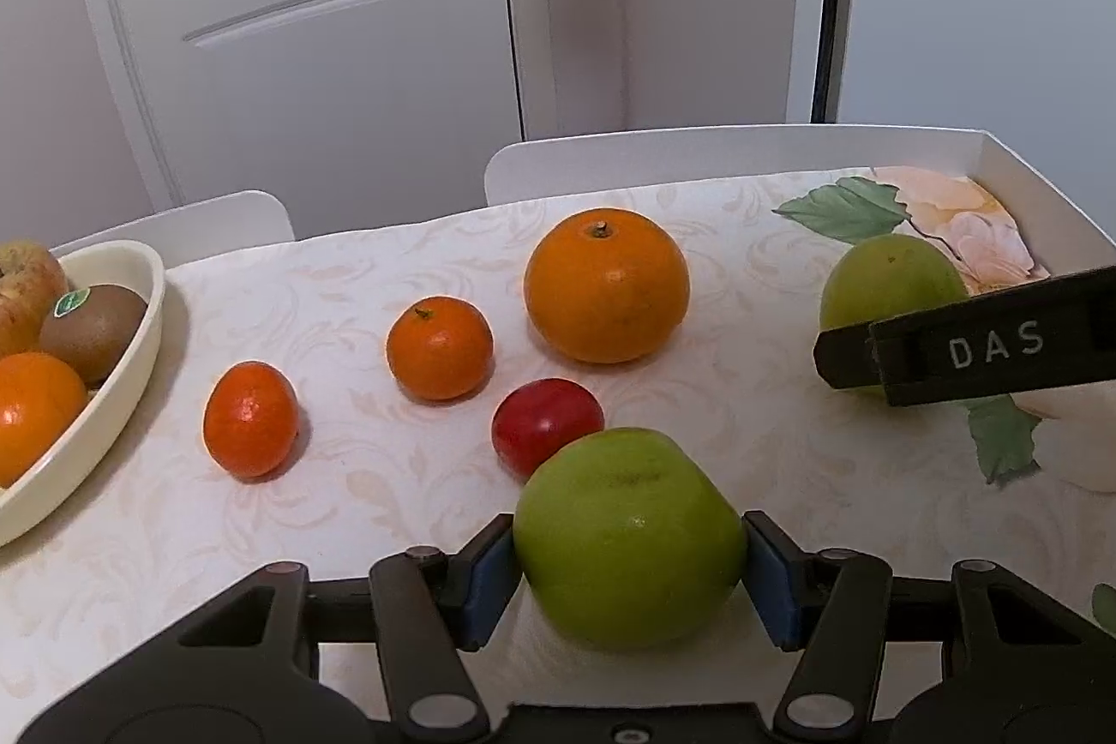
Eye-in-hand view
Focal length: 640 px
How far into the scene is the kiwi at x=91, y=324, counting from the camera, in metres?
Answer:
approx. 0.200 m
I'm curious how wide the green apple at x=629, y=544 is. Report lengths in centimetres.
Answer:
approx. 4.4 cm
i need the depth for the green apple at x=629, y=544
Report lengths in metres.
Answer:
approx. 0.118 m
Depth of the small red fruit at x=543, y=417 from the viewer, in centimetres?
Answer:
approx. 18.0 cm
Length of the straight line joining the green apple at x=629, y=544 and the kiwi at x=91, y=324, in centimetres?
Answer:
approx. 25.3 cm
